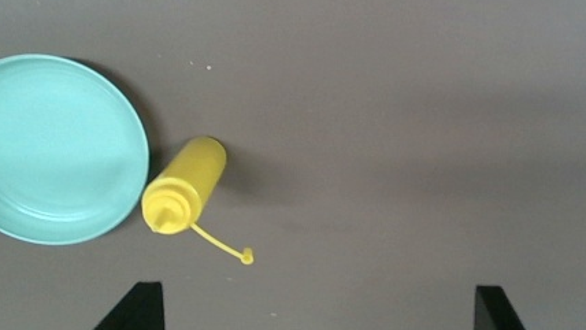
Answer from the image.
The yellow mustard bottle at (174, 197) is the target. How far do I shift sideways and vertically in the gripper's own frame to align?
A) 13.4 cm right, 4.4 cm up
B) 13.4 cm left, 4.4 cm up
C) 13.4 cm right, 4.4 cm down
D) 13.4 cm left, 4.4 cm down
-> D
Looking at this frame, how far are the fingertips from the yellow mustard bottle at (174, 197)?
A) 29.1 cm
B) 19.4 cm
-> A
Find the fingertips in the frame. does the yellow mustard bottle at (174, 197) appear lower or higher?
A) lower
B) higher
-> B
